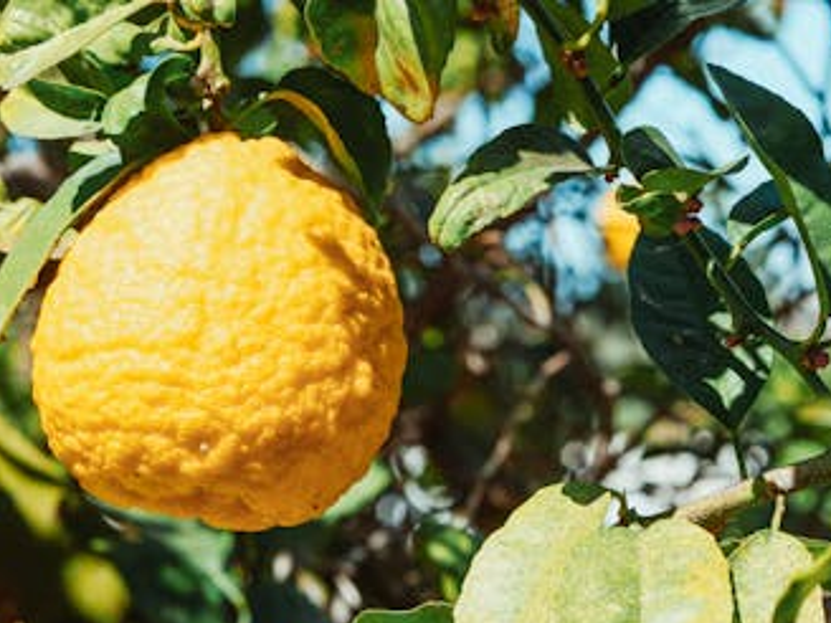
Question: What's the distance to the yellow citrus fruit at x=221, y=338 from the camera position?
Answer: 72.8 centimeters or so.

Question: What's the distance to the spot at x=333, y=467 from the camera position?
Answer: 75.3 centimeters or so.

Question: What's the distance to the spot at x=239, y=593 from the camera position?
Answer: 107.6 centimeters or so.

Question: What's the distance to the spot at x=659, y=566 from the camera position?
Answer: 69.1 centimeters or so.

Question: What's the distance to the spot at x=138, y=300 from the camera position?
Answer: 73.7 centimeters or so.

